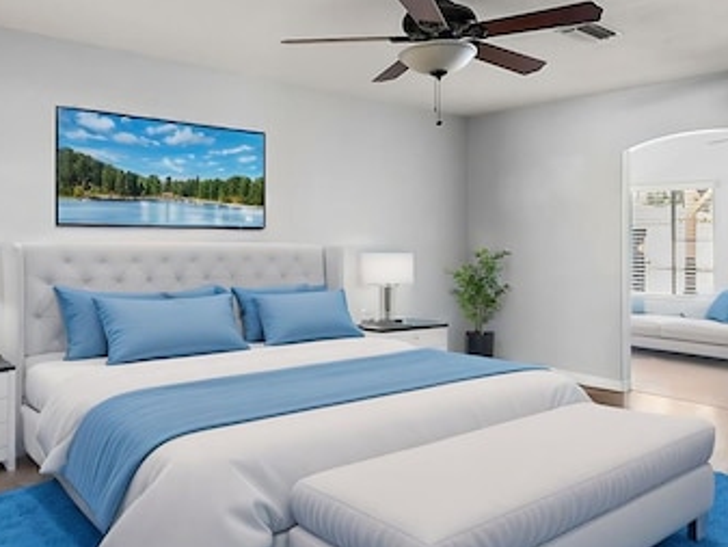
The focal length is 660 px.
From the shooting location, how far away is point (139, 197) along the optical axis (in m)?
4.66

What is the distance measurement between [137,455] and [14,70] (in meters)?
2.90

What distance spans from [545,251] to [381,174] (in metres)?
1.73

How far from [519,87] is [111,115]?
3233mm

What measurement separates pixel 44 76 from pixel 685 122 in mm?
4745

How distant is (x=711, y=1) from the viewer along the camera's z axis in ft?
11.3

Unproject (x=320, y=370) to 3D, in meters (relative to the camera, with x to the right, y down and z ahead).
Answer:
(-0.22, 0.50, 3.51)

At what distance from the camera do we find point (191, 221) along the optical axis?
491 centimetres

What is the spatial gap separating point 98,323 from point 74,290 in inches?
11.7

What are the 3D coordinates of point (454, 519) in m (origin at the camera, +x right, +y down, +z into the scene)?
(0.26, 0.70, 1.92)

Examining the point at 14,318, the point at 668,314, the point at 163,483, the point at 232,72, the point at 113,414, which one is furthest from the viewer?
the point at 668,314

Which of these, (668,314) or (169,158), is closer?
(169,158)

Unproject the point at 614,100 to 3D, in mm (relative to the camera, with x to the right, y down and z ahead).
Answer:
(2198, -1518, 5631)

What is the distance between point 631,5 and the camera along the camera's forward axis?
3533mm

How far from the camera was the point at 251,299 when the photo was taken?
4.59 metres

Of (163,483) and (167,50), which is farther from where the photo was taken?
(167,50)

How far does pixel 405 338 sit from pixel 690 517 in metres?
3.01

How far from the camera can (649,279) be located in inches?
371

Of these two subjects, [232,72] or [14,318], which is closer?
[14,318]

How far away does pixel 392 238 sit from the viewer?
20.6 ft

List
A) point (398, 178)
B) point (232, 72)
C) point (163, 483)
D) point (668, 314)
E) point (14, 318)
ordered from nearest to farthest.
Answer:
1. point (163, 483)
2. point (14, 318)
3. point (232, 72)
4. point (398, 178)
5. point (668, 314)

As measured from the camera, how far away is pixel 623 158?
5.60 m

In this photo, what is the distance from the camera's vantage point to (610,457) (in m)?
2.42
